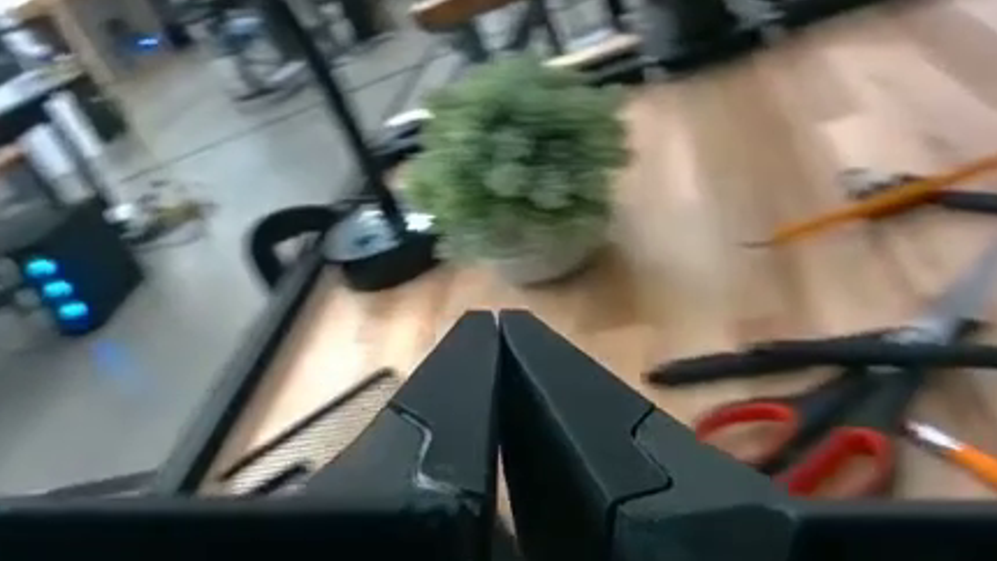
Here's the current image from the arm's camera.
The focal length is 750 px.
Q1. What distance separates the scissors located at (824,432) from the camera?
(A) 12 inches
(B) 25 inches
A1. (A)

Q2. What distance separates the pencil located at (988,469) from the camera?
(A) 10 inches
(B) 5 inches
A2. (A)

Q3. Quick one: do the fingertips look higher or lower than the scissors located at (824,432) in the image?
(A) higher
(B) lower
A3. (A)

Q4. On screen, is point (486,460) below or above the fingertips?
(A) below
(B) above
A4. (A)

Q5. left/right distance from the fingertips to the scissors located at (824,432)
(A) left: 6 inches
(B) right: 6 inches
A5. (B)

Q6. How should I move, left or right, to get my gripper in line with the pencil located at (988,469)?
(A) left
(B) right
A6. (B)

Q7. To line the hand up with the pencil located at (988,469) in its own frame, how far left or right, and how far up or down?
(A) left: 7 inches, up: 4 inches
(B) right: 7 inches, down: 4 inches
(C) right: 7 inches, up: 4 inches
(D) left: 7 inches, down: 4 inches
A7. (B)

